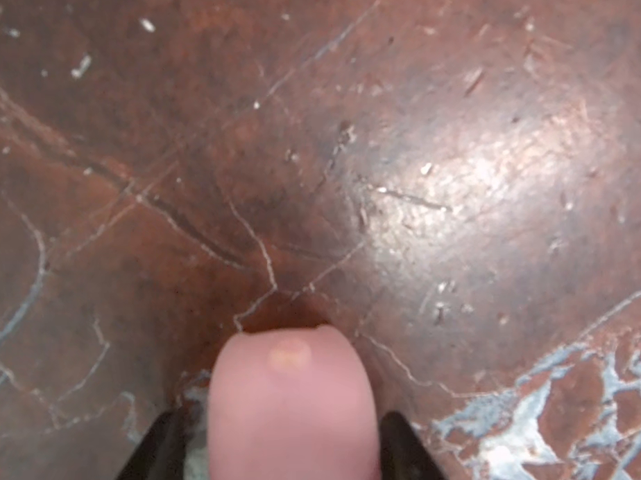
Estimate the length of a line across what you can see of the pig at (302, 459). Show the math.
Physical span ≈ 3.0 cm
Edge pixels: (209, 459), (379, 459)
Span in the image = 379 − 209 = 170 px
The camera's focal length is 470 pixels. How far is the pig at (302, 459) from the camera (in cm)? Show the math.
Depth = focal length × physical span / span in the image = 470 × 3.0 / 170 = 8.3 cm
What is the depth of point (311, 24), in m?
0.08
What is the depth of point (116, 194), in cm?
8.6
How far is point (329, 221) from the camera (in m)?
0.09
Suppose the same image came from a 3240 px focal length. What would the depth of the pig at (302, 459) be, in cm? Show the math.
Depth = focal length × physical span / span in the image = 3240 × 3.0 / 170 = 57.2 cm
